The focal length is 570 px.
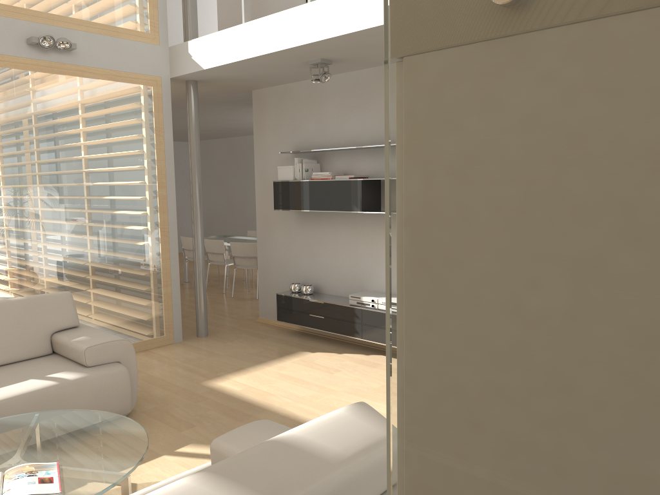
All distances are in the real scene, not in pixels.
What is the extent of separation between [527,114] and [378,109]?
5.22m

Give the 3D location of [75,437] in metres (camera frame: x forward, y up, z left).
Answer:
(2.89, -0.96, 1.28)

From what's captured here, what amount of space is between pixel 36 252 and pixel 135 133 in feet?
4.73

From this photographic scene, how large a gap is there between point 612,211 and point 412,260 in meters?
0.13

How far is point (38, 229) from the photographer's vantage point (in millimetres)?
4890

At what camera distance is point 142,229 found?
561 centimetres

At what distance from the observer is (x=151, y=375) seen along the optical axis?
195 inches

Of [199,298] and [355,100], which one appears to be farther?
[199,298]

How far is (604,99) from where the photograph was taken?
29 cm

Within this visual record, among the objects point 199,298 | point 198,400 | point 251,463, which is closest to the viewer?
point 251,463

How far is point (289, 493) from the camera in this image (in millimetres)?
1563

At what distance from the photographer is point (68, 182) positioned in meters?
5.05

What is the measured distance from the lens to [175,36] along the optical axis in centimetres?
904

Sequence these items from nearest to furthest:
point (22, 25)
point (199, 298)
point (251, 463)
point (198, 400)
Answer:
point (251, 463) → point (198, 400) → point (22, 25) → point (199, 298)

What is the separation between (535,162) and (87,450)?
2.93 meters

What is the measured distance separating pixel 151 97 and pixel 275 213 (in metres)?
1.80

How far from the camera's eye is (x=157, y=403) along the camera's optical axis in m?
4.31

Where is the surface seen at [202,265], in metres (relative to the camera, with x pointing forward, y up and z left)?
(6.08, -0.20, 1.35)

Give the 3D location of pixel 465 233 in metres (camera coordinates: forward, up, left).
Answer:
(0.35, 0.01, -0.08)

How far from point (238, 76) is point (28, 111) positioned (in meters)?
1.94

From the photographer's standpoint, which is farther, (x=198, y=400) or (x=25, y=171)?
(x=25, y=171)

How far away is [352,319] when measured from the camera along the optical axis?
5.45 metres
